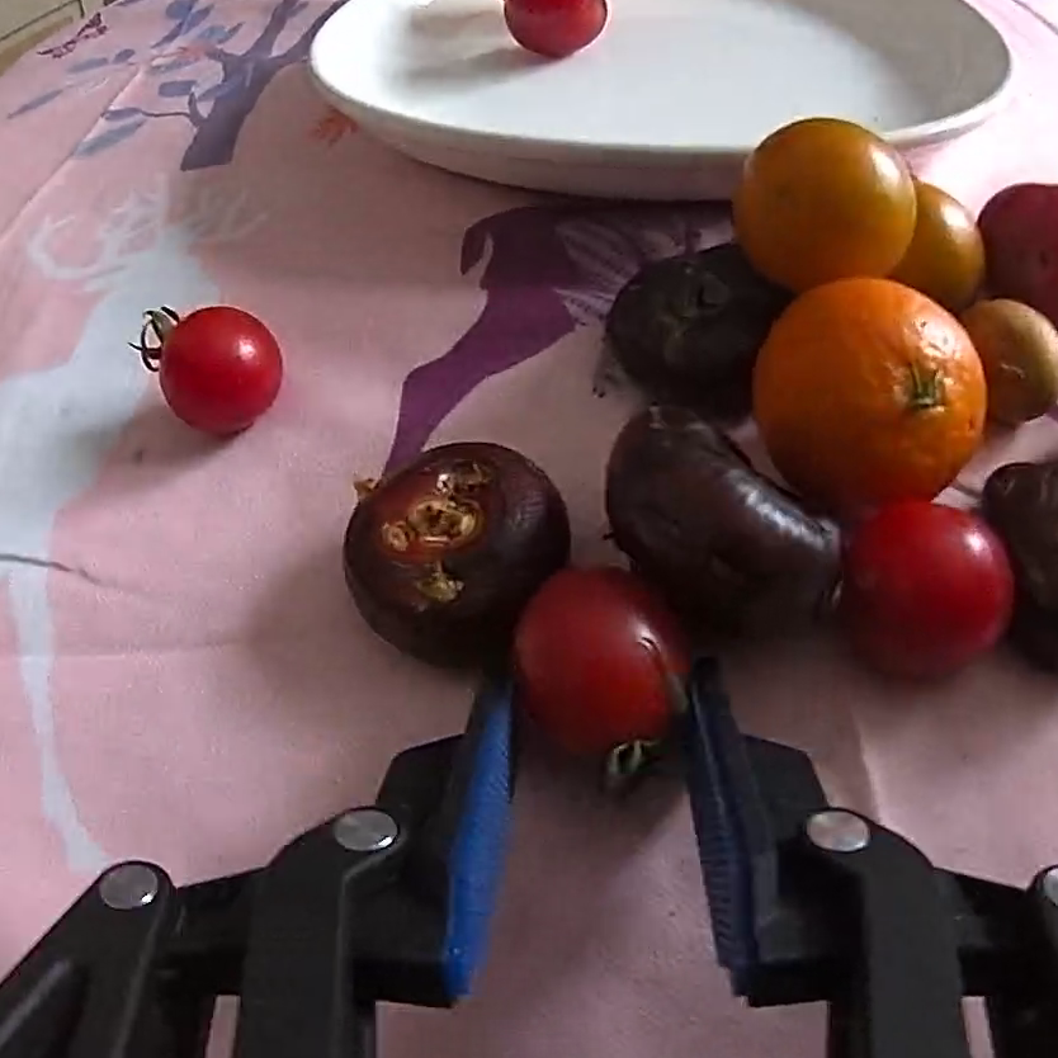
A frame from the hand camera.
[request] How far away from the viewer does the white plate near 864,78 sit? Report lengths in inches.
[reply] 10.1in
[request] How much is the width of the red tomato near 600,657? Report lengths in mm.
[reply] 25mm
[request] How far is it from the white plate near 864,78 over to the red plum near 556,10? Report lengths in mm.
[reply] 119mm
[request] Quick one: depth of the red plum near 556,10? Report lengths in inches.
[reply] 9.7in
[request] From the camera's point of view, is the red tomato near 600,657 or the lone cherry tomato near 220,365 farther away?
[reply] the lone cherry tomato
